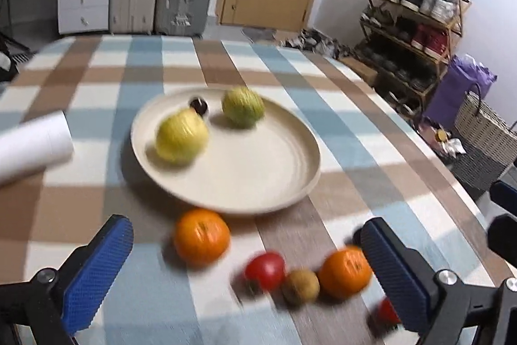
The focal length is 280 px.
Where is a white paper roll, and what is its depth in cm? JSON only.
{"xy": [42, 142], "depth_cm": 20.5}
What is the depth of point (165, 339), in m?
0.139
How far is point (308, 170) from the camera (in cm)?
28.3
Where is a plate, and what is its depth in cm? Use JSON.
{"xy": [262, 169], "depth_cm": 28.8}
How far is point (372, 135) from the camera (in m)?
0.400
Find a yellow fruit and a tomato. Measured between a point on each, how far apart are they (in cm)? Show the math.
Yellow fruit: at (183, 134), depth ≈ 24.2 cm
Tomato: at (265, 271), depth ≈ 17.4 cm
Gap across the image ≈ 11.8 cm
Depth gap = 24.2 - 17.4 = 6.8 cm
Total distance = √(gap across the image² + depth gap²) = √(11.8² + 6.8²) = 13.6 cm
